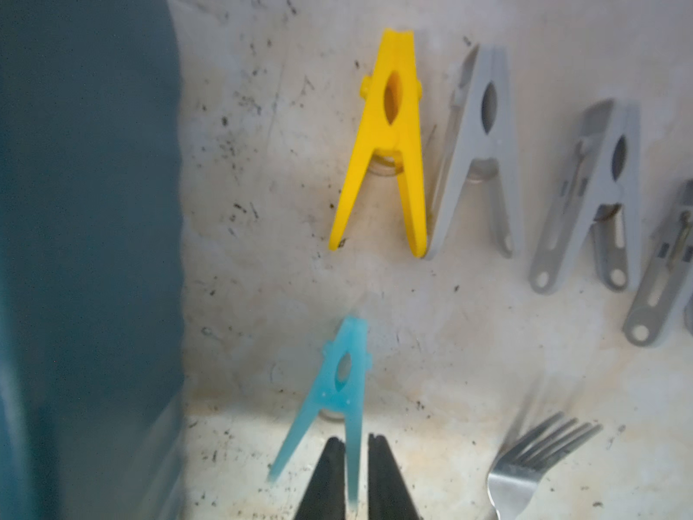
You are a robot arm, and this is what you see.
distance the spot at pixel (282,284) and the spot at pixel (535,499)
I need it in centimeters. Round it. About 14 centimeters.
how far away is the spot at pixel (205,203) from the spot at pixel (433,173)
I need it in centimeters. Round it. About 7 centimeters.
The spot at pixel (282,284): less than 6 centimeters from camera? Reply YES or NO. NO.
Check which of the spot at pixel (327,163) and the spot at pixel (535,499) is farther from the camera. The spot at pixel (535,499).
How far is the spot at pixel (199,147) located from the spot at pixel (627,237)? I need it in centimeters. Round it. About 14 centimeters.
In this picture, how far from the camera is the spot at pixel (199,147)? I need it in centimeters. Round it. About 9 centimeters.
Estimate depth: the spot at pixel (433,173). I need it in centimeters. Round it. About 9 centimeters.
